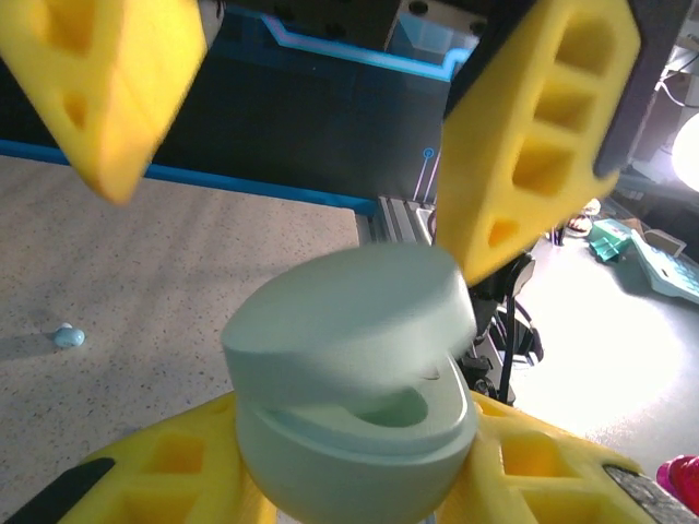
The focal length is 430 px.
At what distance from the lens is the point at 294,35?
0.572 metres

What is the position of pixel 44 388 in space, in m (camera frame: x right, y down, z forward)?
(-0.224, 0.093, 0.308)

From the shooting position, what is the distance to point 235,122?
633 millimetres

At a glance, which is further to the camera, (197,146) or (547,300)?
(197,146)

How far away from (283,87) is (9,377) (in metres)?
0.475

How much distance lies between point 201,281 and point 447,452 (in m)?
0.417

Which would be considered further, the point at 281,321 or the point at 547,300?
the point at 547,300

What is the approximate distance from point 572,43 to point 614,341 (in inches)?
21.11

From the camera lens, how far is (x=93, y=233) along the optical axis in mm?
472

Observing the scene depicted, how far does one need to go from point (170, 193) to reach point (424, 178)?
1.271ft

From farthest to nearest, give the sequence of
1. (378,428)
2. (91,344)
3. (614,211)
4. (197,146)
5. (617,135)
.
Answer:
(614,211) > (197,146) > (91,344) > (617,135) > (378,428)

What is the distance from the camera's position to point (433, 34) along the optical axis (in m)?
0.581

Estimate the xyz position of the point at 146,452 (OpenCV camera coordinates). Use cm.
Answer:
(-3.1, 2.9, 6.4)

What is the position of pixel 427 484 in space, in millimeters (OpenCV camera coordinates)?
(11, 32, 61)

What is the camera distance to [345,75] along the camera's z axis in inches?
23.81

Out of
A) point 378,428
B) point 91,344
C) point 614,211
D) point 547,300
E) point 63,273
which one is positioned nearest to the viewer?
point 378,428

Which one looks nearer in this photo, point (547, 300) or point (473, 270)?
point (473, 270)

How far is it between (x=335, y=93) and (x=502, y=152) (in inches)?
23.03

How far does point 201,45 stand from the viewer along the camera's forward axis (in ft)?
0.386

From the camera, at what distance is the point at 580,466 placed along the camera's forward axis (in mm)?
61

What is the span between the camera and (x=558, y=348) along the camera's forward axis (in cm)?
48.3

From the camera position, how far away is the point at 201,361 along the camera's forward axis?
0.357m

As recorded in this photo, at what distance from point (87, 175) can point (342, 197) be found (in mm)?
636
